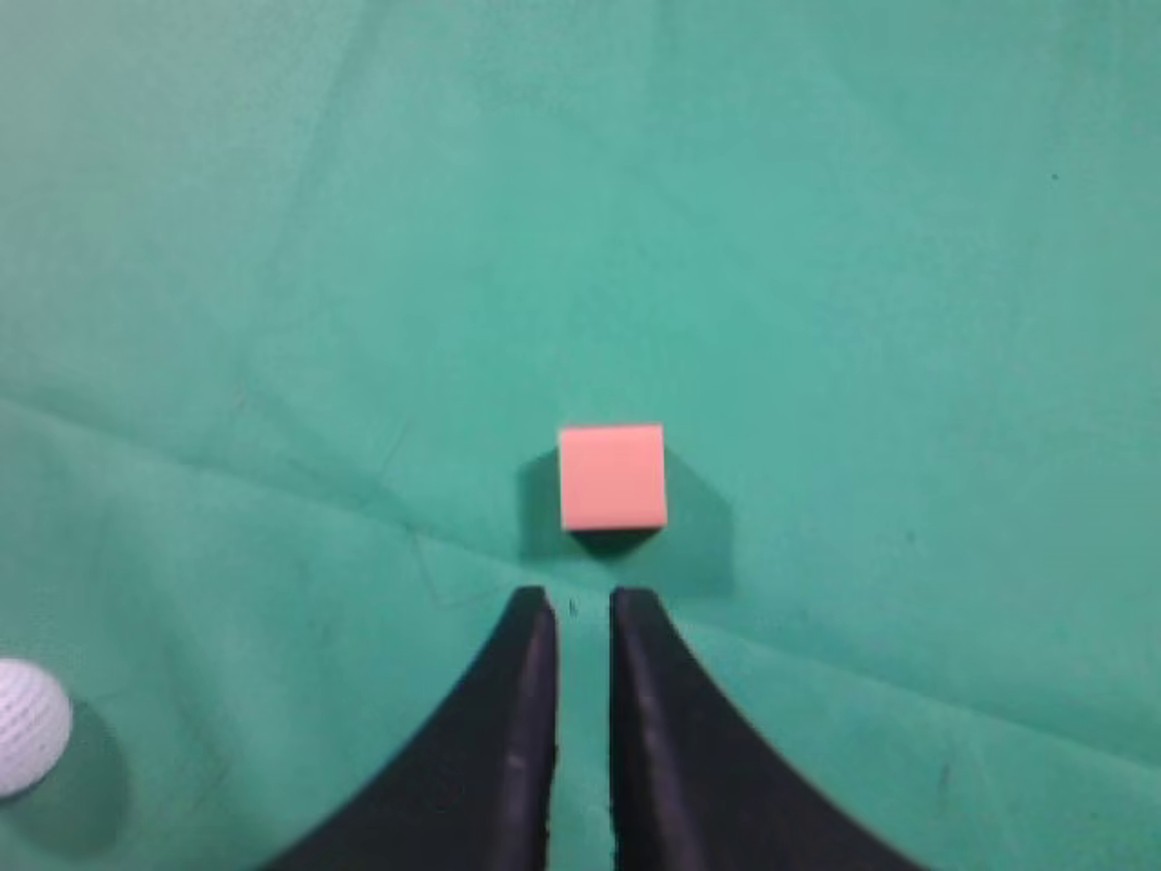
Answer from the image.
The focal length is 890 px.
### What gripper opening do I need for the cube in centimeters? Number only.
3.0

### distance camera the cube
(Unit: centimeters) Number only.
26.1

